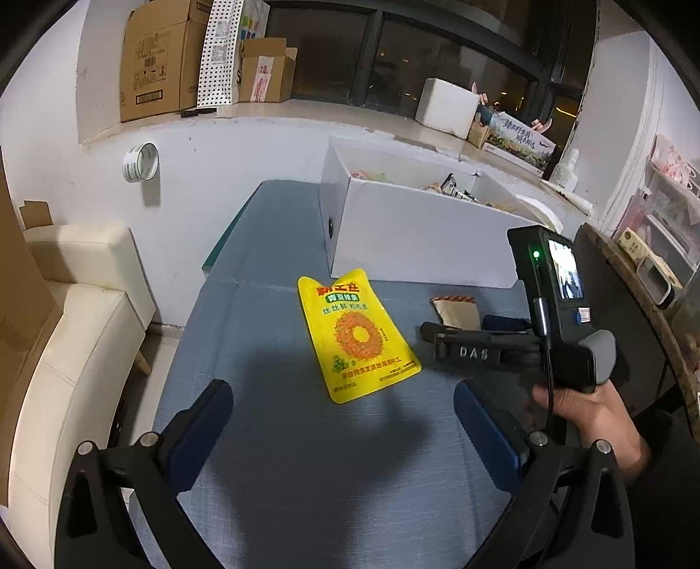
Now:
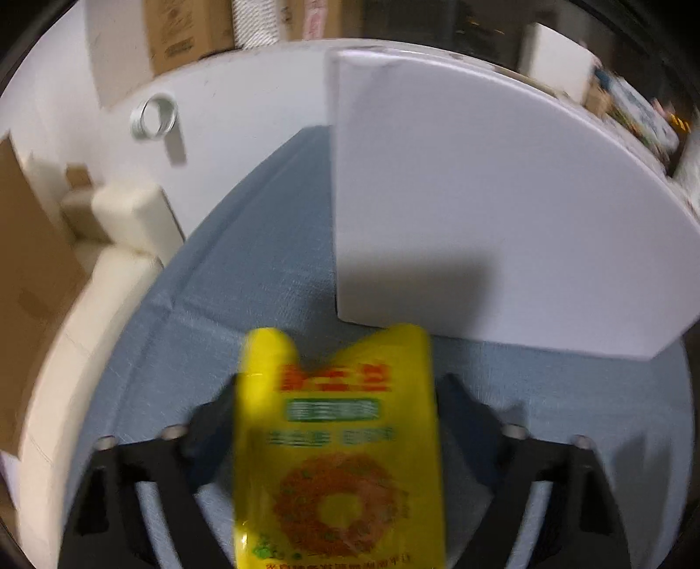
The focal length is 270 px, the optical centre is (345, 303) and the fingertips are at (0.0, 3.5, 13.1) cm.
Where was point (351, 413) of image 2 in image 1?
[350, 298]
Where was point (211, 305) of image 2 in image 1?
[264, 278]
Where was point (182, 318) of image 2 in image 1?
[249, 285]
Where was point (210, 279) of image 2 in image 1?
[257, 267]
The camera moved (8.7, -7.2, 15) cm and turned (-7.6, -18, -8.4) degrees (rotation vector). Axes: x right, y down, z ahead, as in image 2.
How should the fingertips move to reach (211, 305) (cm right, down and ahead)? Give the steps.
In image 1: (264, 278)
Lens distortion: small
Corrected for the turn = (264, 278) rotated by (7.6, 18, 8.4) degrees = (357, 238)
Disparity in x = 357 - 211 = 146 px
Pixels from centre = 357 - 345 = 12 px
Depth = (focal length * move right - pixels from centre * move ahead) / disparity = (270 * 8.7 - 12 * 15) / 146 = (2349 - 180) / 146 = 2169 / 146 = 14.9 cm
Right of the camera: about -8.1 cm
Down from the camera: about 0.2 cm
From the fingertips = (right, down, depth) - fingertips = (-8.1, 0.2, 14.9) - (0.0, 3.5, 13.1) = (-8.1, -3.3, 1.8) cm
Would the fingertips close on that exact spot? no
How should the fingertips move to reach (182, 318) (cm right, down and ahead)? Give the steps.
In image 1: (249, 285)
Lens distortion: too large to triangulate
Depth by eye: about 13.7 cm
Right of the camera: about -9.5 cm
Down from the camera: about 0.9 cm
From the fingertips = (right, down, depth) - fingertips = (-9.5, 0.9, 13.7) - (0.0, 3.5, 13.1) = (-9.5, -2.6, 0.6) cm
Would the fingertips close on that exact spot? no
